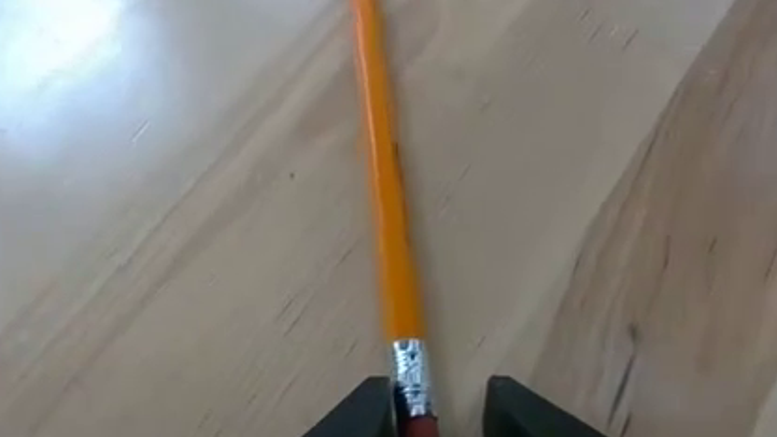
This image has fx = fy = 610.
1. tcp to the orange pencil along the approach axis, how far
14 millimetres.
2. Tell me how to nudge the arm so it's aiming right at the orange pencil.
Left: 10 millimetres, up: 22 millimetres.
